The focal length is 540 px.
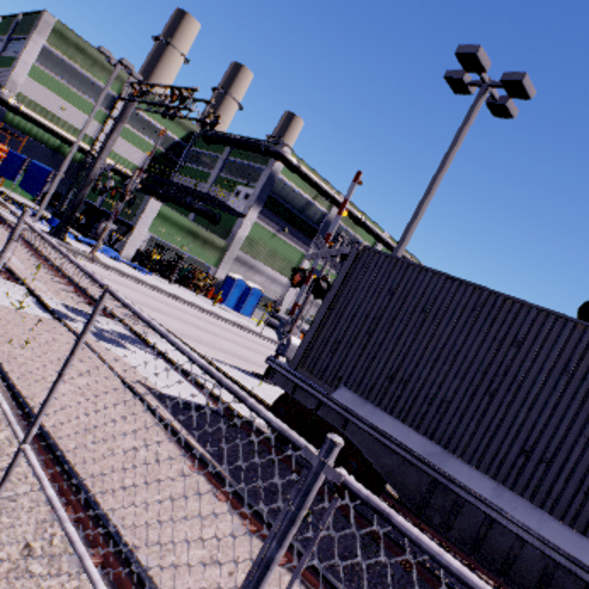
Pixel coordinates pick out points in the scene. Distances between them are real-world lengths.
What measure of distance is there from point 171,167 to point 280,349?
4891 cm

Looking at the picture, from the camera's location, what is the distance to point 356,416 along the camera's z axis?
27.2 ft

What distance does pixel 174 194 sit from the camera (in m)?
55.5

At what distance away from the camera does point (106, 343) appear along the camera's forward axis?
12.1 meters

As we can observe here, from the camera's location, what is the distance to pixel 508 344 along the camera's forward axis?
286 inches

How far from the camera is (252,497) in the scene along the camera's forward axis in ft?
23.2

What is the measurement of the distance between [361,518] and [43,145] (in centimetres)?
5519

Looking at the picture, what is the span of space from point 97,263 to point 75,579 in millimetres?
27666

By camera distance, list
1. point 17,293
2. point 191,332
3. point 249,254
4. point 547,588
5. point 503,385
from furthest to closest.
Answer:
point 249,254 → point 191,332 → point 17,293 → point 503,385 → point 547,588

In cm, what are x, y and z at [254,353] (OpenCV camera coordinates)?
(-179, 295, 2666)

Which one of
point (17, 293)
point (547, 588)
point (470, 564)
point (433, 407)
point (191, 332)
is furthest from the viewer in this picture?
point (191, 332)

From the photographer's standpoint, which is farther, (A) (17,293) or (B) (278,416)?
(A) (17,293)

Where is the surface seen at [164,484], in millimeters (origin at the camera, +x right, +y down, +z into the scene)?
(-1439, 2173, 6248)

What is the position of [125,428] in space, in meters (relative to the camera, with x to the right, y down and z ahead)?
(-2.17, 1.79, 7.39)

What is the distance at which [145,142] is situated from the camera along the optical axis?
197 feet

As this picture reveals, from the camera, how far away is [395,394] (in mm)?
8221

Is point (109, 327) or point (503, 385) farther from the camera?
point (109, 327)

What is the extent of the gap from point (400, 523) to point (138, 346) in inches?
491

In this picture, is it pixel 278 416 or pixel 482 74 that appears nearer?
pixel 278 416

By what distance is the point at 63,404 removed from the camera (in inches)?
284

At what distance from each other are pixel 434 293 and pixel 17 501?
610 cm

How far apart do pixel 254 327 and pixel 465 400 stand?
33.2m

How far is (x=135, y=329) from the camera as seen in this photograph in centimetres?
1521
